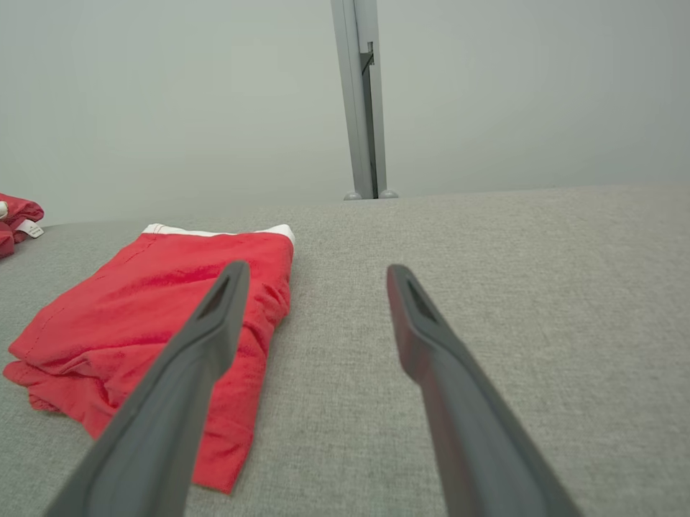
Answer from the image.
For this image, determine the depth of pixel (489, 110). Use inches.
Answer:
approximately 23.0 inches
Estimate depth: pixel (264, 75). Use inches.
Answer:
approximately 23.7 inches
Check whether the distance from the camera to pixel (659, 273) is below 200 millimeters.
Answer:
no
